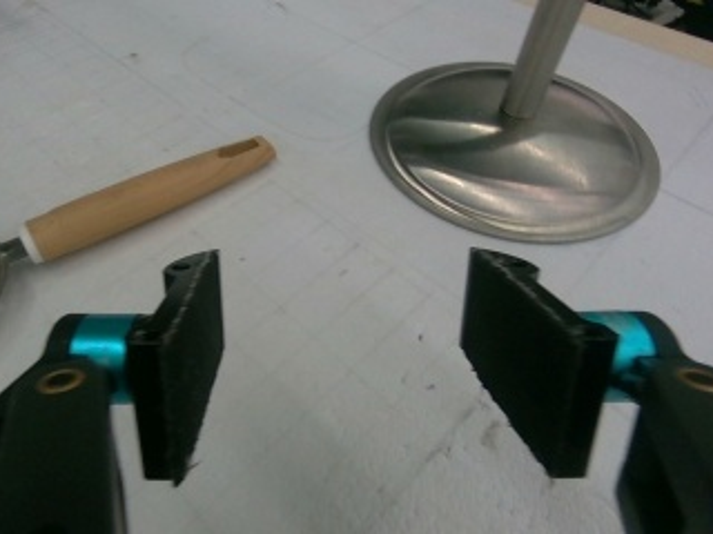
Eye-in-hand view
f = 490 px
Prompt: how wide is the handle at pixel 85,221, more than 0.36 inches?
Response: Yep.

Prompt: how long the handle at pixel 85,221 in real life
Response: 4.7 inches.

